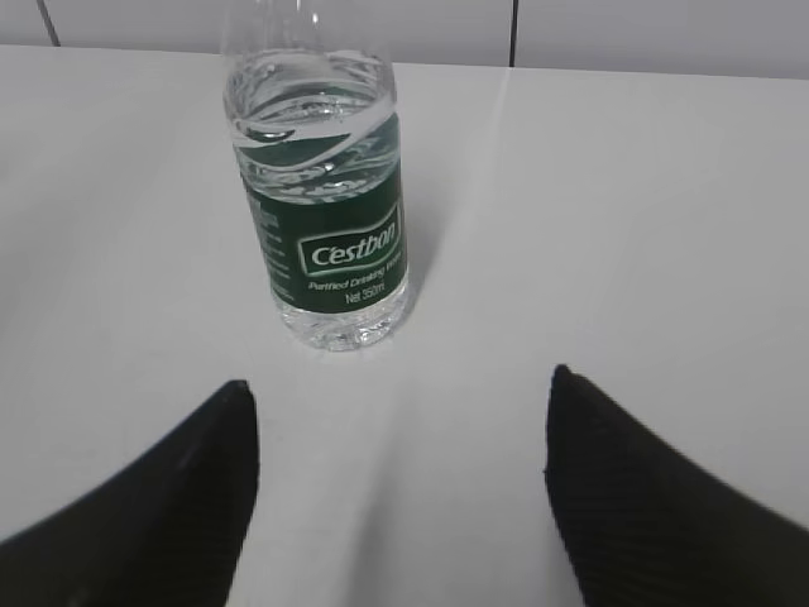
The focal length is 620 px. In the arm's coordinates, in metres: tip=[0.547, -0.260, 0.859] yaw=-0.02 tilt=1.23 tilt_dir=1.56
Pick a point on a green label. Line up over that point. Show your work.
Green label: at (335, 256)
Where the gripper would land: (410, 600)
Offset right in the image ≈ -0.024 m
Offset up in the image ≈ 0.102 m
Image right, in the arm's axes = (cos(yaw), sin(yaw)) = (cos(-0.02), sin(-0.02)) = (1.000, -0.020)
Image up, in the arm's axes = (-sin(yaw), cos(yaw)) = (0.020, 1.000)
Move = offset right × image right + offset up × image up = -0.024 × (1.000, -0.020) + 0.102 × (0.020, 1.000) = (-0.022, 0.102) m
Target = tip + move = (0.547, -0.260) + (-0.022, 0.102) = (0.525, -0.158) m
Distance to move = √((-0.022)² + 0.102²) = 0.104 m
Already lined up (within 0.02 m)? 0.104 ≥ 0.02, so no
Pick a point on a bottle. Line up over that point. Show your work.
Bottle: at (310, 89)
Where the gripper would land: (410, 600)
Offset right in the image ≈ -0.027 m
Offset up in the image ≈ 0.119 m
Image right, in the arm's axes = (cos(yaw), sin(yaw)) = (cos(-0.02), sin(-0.02)) = (1.000, -0.020)
Image up, in the arm's axes = (-sin(yaw), cos(yaw)) = (0.020, 1.000)
Move = offset right × image right + offset up × image up = -0.027 × (1.000, -0.020) + 0.119 × (0.020, 1.000) = (-0.025, 0.120) m
Target = tip + move = (0.547, -0.260) + (-0.025, 0.120) = (0.522, -0.140) m
Distance to move = √((-0.025)² + 0.120²) = 0.123 m
Already lined up (within 0.02 m)? 0.123 ≥ 0.02, so no
